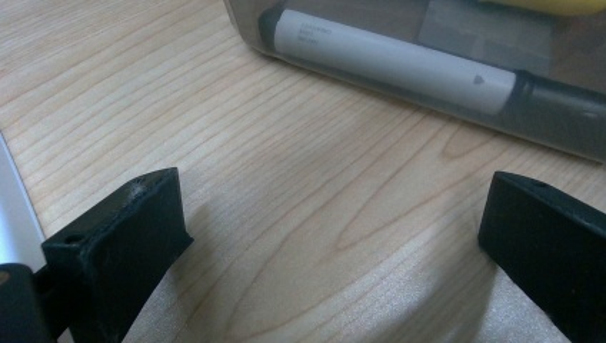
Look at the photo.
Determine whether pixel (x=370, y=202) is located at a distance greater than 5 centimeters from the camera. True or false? True.
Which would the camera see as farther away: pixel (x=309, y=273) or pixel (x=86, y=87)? Pixel (x=86, y=87).
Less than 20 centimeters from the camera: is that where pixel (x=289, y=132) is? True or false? True.
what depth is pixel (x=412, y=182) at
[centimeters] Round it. ~11 centimeters.
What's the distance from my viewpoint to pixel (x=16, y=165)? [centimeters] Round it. ~11 centimeters.
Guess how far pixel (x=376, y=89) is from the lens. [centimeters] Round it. ~11 centimeters.
